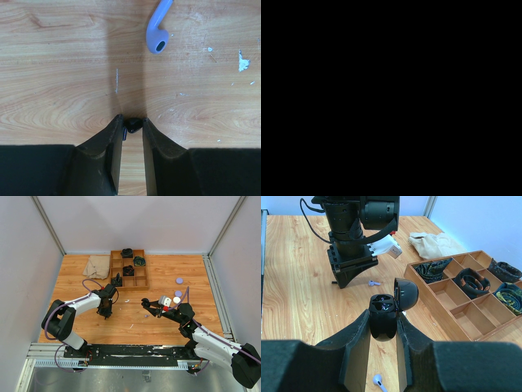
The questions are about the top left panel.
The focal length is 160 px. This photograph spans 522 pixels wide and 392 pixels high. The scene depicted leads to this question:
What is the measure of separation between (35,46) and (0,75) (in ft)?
0.146

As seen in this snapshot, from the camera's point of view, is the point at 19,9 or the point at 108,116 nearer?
the point at 19,9

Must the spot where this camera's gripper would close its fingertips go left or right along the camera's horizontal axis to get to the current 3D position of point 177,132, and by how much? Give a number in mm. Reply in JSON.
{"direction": "right", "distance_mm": 46}

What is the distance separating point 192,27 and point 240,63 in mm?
46

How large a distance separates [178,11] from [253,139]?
0.494ft

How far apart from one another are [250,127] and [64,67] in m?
0.176

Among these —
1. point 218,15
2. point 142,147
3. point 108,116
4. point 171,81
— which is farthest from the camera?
point 142,147

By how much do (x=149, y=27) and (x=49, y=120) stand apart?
129 mm

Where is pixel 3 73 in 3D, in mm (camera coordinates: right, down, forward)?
(-103, -21, 126)

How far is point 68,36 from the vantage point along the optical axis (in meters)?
0.107

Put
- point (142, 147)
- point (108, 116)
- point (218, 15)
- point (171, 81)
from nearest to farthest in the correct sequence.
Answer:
point (218, 15) → point (171, 81) → point (108, 116) → point (142, 147)

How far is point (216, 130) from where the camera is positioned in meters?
0.156

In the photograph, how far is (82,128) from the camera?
0.532 ft

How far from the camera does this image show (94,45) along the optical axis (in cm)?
11.0

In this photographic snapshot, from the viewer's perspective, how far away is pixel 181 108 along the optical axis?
0.462ft

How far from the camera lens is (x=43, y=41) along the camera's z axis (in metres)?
0.110

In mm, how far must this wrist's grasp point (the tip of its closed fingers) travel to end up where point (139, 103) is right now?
20

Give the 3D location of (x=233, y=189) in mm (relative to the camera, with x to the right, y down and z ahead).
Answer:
(19, 17, 29)

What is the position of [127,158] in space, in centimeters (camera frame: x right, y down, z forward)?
(-0.7, 7.0, 19.1)

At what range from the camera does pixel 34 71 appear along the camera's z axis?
0.124 meters

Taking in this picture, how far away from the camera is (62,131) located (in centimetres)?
16.6

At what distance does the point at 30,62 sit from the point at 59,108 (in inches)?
1.80

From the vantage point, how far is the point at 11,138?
17.7 centimetres

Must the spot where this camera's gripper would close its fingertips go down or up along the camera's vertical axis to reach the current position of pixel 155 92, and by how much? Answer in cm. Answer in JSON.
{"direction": "up", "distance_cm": 2.4}

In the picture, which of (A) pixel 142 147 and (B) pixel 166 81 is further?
(A) pixel 142 147

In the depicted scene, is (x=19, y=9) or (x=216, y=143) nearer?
(x=19, y=9)

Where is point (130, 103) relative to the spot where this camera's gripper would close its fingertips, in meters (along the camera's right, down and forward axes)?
(-0.002, -0.015, -0.009)
